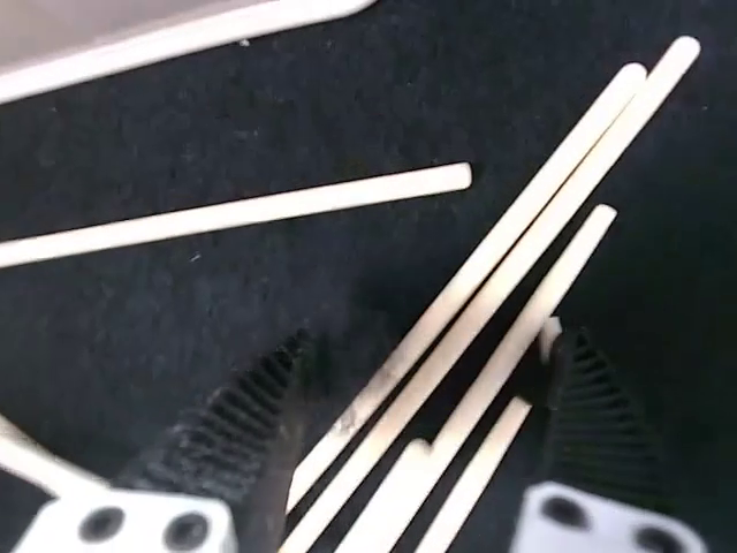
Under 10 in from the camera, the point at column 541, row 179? Yes.
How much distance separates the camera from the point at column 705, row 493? 12.3 cm.
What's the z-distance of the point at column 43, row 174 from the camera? 14.0 cm.
